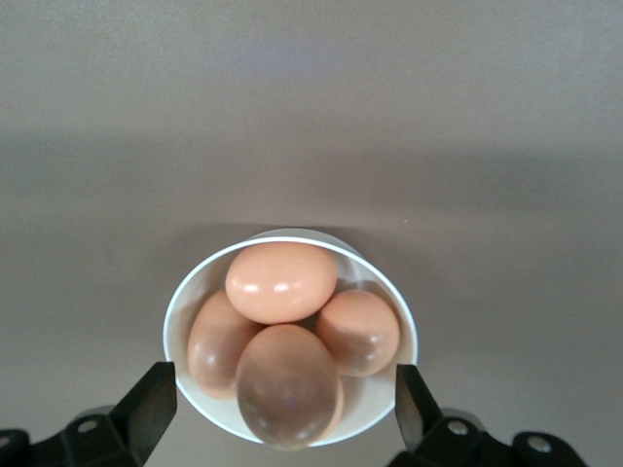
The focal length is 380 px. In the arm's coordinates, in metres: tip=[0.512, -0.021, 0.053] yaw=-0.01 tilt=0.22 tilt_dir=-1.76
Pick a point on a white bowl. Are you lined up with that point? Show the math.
White bowl: at (184, 303)
Spot straight below the gripper: (289, 372)
Offset right in the picture ≈ -0.051 m
Offset up in the picture ≈ 0.021 m
Picture right, in the arm's axes = (cos(yaw), sin(yaw)) = (cos(-0.01), sin(-0.01)) = (1.000, -0.010)
Picture up, in the arm's axes = (-sin(yaw), cos(yaw)) = (0.010, 1.000)
Move = offset right · picture right + offset up · picture up = -0.051 · (1.000, -0.010) + 0.021 · (0.010, 1.000) = (-0.051, 0.022) m
Target = tip + move = (0.512, -0.021) + (-0.051, 0.022) = (0.461, 0.001) m
Length of the move = √((-0.051)² + 0.022²) = 0.056 m
Lined up (within 0.02 m)? 0.056 ≥ 0.02, so no
